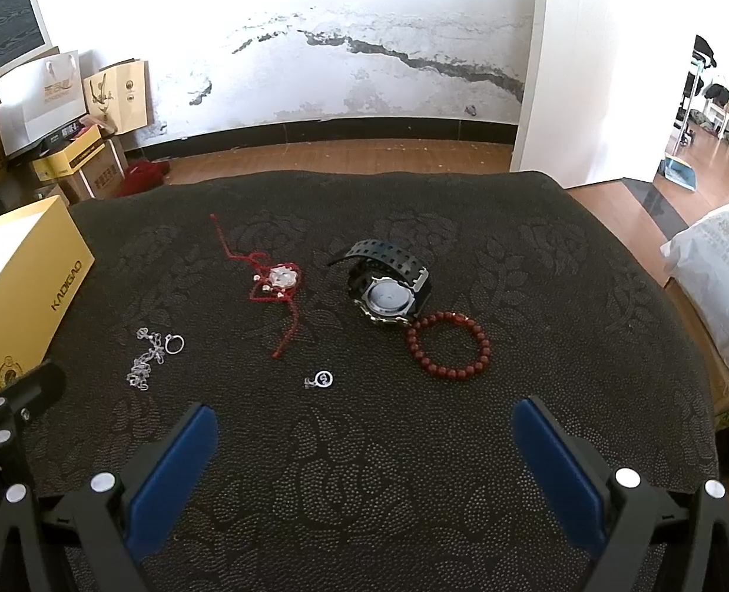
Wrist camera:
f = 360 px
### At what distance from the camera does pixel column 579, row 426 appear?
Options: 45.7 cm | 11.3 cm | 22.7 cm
22.7 cm

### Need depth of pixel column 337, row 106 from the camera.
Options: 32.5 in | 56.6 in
56.6 in

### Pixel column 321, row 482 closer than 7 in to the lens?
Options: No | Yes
No

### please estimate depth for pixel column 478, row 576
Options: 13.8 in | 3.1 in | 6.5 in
6.5 in

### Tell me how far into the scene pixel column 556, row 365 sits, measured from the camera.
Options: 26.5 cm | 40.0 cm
26.5 cm

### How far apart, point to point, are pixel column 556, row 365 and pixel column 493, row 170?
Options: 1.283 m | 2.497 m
1.283 m

